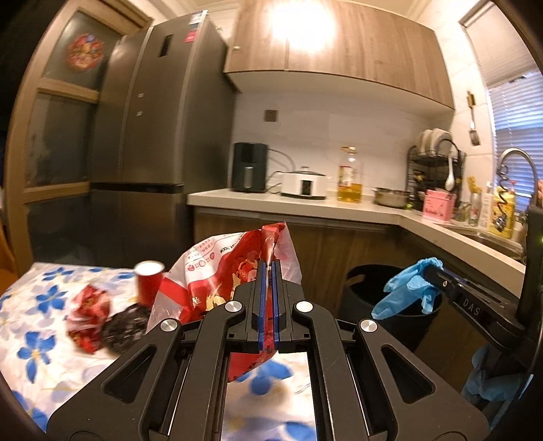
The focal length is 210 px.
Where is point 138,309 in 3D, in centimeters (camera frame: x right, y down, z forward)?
(-19.2, 13.7, 23.6)

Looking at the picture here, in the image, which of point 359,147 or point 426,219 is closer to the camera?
point 426,219

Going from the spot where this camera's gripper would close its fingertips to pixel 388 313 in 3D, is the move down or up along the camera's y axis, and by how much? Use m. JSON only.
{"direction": "down", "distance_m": 0.076}

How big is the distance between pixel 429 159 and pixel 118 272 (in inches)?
64.10

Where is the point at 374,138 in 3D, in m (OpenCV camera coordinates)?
(0.752, -0.553, 1.268)

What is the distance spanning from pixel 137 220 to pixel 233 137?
0.894 m

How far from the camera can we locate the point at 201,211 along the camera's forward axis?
94.4 cm

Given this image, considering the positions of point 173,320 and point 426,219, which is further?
point 426,219

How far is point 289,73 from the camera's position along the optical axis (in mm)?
984

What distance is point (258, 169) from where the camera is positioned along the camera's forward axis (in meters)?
1.201

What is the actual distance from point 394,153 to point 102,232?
78.89 inches

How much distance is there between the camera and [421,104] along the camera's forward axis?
960 mm

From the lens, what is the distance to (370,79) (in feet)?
2.921

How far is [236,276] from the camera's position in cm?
13.9

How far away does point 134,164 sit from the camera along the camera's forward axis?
81.0 centimetres

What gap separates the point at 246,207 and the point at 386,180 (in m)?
1.051

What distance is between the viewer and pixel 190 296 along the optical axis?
126 millimetres

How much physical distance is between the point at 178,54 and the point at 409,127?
5.182 ft

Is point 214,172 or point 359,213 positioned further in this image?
point 214,172

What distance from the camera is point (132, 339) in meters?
0.190

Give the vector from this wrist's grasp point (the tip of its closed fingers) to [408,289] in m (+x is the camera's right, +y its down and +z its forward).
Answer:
(0.136, 0.037, 0.028)

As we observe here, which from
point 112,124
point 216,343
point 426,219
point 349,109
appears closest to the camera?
point 216,343

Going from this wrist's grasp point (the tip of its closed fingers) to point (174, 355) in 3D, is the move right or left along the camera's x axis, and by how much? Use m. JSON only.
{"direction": "left", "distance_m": 0.033}

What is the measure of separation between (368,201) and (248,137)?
3.105 feet

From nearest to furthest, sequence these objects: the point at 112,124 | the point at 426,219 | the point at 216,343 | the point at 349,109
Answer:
the point at 216,343, the point at 426,219, the point at 112,124, the point at 349,109

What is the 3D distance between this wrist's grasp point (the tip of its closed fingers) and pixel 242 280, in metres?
0.021

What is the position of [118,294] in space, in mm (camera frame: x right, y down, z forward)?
(-313, 164, 322)
